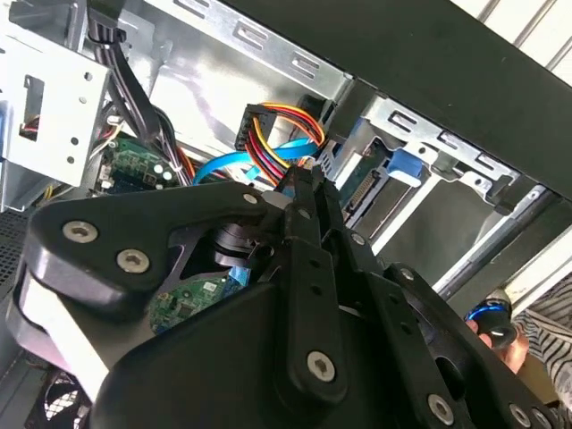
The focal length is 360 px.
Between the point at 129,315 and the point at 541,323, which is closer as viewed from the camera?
the point at 129,315

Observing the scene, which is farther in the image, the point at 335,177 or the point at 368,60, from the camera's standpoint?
the point at 335,177

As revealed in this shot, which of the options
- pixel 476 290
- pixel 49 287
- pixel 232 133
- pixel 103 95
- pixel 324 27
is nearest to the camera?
pixel 49 287

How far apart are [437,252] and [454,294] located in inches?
1.42

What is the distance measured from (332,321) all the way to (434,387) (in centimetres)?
2.4

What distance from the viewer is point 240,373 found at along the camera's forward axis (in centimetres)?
6.3

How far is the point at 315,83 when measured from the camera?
13.6 cm

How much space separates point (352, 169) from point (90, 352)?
0.475 feet

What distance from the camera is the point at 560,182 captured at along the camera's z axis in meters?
0.16

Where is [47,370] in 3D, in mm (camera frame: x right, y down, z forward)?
(-230, 153, 340)

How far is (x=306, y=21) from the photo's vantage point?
0.393 feet

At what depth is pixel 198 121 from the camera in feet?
1.04

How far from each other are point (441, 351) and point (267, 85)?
25.5cm

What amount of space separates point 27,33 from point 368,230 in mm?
174

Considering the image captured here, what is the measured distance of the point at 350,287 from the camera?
0.11 m

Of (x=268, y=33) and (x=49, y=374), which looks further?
(x=49, y=374)

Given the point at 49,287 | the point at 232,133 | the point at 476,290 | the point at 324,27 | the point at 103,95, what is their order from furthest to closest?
1. the point at 232,133
2. the point at 476,290
3. the point at 103,95
4. the point at 324,27
5. the point at 49,287

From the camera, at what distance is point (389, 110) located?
0.14m

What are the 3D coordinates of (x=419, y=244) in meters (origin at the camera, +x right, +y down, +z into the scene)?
(0.100, 0.023, 0.262)

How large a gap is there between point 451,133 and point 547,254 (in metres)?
0.37

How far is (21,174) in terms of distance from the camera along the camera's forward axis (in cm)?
18.1

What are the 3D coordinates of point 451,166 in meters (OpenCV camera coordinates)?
(0.083, -0.023, 0.176)

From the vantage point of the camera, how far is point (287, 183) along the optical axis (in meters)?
0.14
